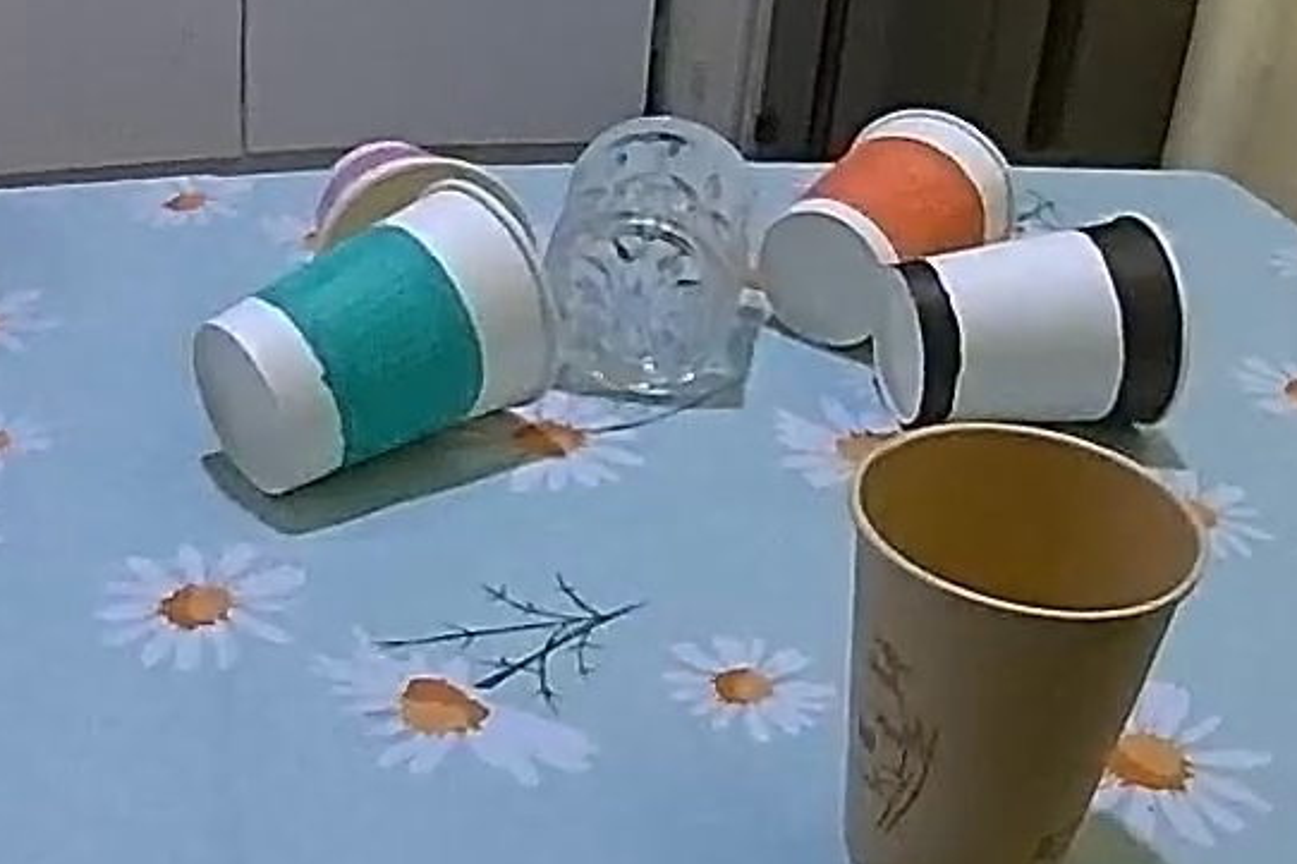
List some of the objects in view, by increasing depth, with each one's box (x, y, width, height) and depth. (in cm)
- teal and white cup: [191, 177, 362, 318]; 40.7 cm
- black and white cup: [873, 215, 314, 211]; 46.7 cm
- clear glass cup: [546, 117, 208, 287]; 46.7 cm
- orange and white cup: [759, 108, 256, 239]; 53.4 cm

